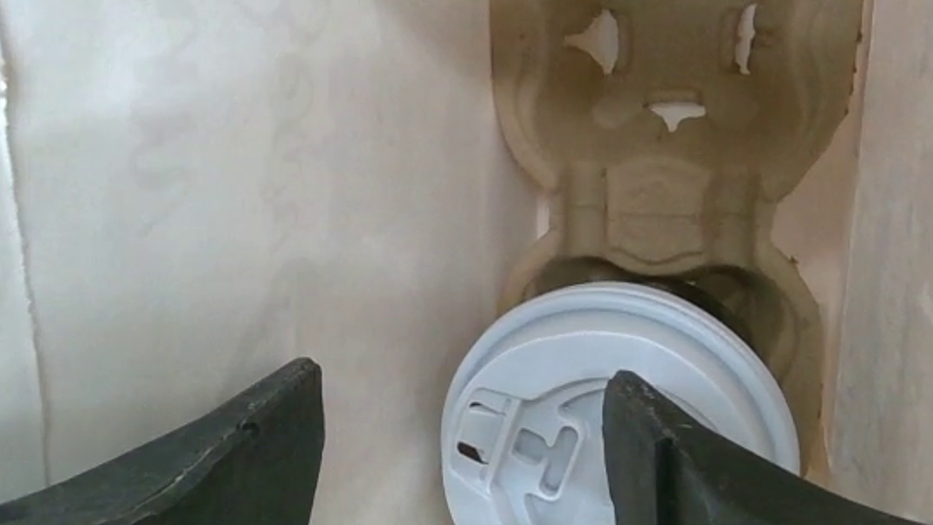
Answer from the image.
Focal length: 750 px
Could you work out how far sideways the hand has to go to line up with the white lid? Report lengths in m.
0.014 m to the right
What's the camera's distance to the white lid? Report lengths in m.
~0.173 m
